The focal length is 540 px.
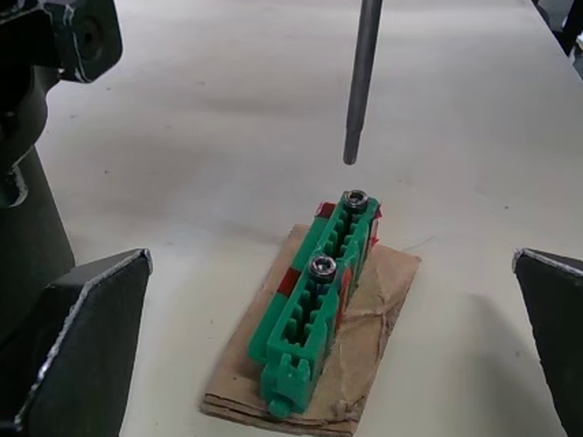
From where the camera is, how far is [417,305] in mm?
115

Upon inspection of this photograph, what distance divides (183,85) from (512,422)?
5.70 inches

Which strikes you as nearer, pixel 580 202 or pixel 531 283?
pixel 531 283

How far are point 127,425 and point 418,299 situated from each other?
63 mm

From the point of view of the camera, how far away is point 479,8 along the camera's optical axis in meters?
0.253

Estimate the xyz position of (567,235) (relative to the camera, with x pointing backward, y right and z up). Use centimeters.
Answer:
(-13.2, 6.7, -0.4)

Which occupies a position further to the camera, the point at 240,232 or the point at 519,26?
the point at 519,26

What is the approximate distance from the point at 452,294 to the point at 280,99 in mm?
93

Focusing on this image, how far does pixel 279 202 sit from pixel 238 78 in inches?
2.78

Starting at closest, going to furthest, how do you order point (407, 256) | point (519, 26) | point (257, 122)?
point (407, 256), point (257, 122), point (519, 26)

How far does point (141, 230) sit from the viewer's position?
0.131 metres

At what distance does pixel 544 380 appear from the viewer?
0.330 ft

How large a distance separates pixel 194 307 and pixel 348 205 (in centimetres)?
3.9

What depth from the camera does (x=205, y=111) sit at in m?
0.174

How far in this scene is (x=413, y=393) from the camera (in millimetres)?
99

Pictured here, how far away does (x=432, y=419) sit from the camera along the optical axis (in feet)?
0.312

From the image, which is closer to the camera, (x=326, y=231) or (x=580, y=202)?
(x=326, y=231)

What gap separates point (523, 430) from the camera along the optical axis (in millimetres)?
92

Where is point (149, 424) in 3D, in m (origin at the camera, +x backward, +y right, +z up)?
(-0.094, -0.025, -0.036)

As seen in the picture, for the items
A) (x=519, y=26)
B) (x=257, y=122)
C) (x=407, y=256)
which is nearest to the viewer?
(x=407, y=256)

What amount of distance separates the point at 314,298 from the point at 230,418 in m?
0.026

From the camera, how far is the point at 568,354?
8.2 cm

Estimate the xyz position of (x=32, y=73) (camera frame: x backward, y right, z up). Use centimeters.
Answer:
(-8.4, -4.0, 2.3)
